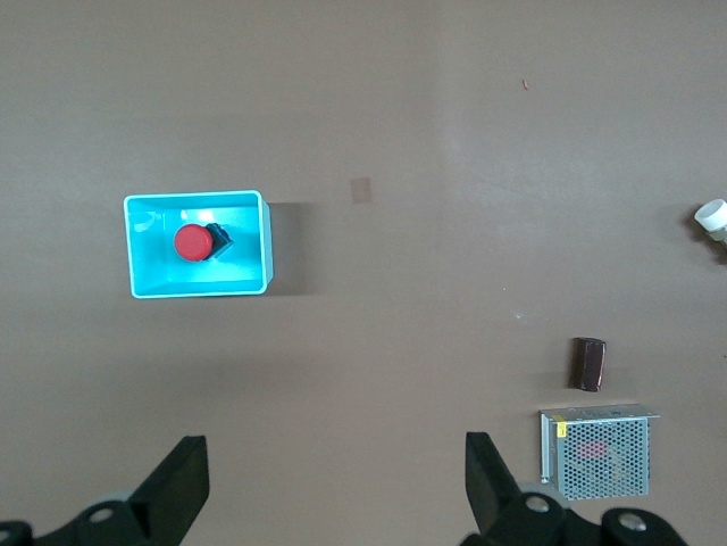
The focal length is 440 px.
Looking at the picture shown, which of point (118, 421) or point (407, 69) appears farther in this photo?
point (118, 421)

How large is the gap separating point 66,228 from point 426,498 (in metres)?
0.560

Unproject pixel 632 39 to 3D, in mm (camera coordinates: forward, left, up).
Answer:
(510, -310, 279)

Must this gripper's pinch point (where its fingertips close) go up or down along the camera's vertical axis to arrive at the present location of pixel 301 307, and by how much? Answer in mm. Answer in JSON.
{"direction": "up", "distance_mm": 26}

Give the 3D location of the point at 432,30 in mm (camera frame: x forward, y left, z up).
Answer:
(508, -76, 288)

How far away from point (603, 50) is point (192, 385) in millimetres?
638

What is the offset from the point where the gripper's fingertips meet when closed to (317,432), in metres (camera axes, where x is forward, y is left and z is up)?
(0.390, 0.052, -0.133)

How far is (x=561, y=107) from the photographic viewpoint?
51.8cm

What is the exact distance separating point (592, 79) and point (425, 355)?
0.384 m

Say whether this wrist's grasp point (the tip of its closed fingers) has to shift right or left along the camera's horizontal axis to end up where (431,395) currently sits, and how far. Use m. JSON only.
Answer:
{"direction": "right", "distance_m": 0.090}

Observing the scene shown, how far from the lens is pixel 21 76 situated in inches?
20.06

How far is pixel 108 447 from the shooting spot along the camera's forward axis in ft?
1.817

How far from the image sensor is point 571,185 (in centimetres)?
52.7

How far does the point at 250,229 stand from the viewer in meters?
0.529

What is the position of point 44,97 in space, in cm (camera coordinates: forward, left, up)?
(51.2, 37.8, 21.2)

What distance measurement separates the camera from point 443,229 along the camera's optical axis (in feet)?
1.742

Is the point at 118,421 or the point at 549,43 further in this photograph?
the point at 118,421

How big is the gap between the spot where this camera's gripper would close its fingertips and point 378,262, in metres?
0.380

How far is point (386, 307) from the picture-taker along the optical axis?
21.26 inches

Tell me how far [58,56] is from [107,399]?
0.413 metres

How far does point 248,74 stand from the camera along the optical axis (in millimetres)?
512

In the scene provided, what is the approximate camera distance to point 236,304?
1.765 ft

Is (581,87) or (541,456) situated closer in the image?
(581,87)

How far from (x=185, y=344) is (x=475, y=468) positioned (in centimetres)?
48.3

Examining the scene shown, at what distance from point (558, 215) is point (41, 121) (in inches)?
24.61
